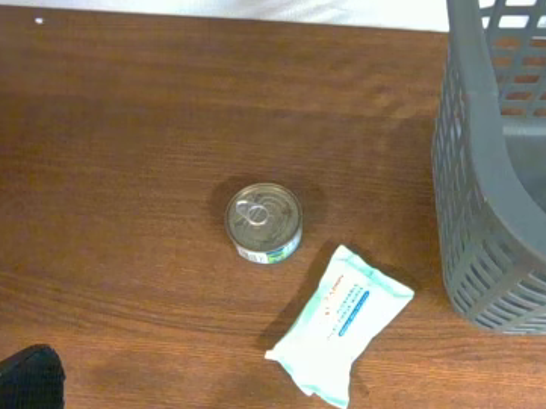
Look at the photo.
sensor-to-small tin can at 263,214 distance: 0.48 m.
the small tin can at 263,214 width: 0.07 m.
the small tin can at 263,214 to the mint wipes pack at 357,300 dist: 0.12 m.
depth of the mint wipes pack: 0.45 m.
